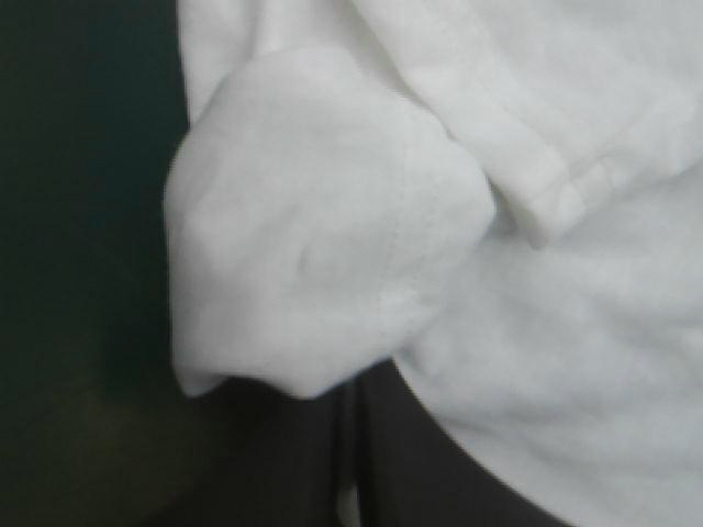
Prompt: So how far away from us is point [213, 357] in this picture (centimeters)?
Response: around 9.5 cm

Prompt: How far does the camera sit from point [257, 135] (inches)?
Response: around 4.0 in

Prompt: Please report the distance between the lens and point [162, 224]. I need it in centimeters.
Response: around 11.9 cm

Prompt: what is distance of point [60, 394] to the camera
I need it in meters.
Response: around 0.120 m

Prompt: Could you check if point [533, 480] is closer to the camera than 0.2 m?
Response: yes

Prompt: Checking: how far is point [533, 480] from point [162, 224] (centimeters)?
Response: around 10.4 cm

